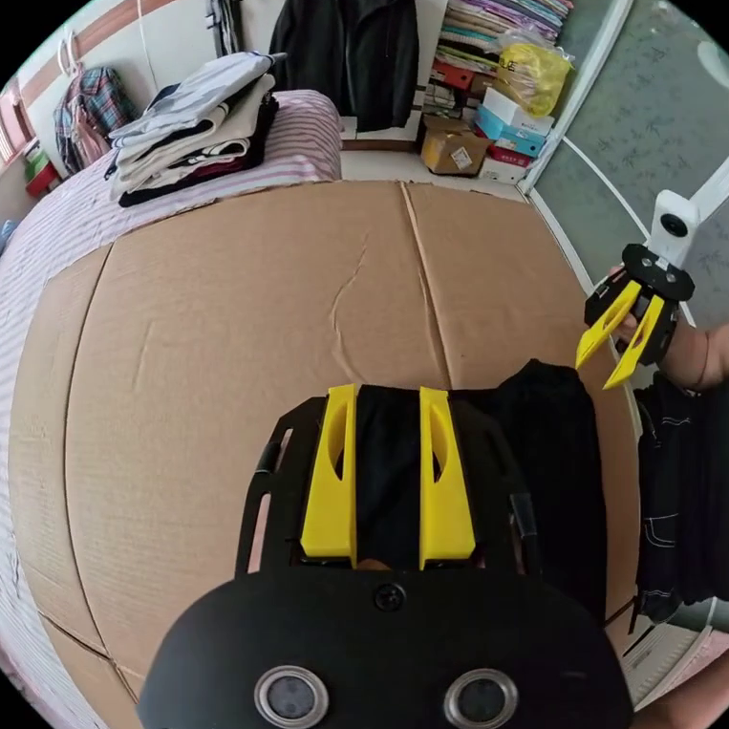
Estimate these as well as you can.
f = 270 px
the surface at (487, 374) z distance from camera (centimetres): 27.8
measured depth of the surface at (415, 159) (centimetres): 156.7
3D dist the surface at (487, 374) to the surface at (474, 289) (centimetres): 11.3
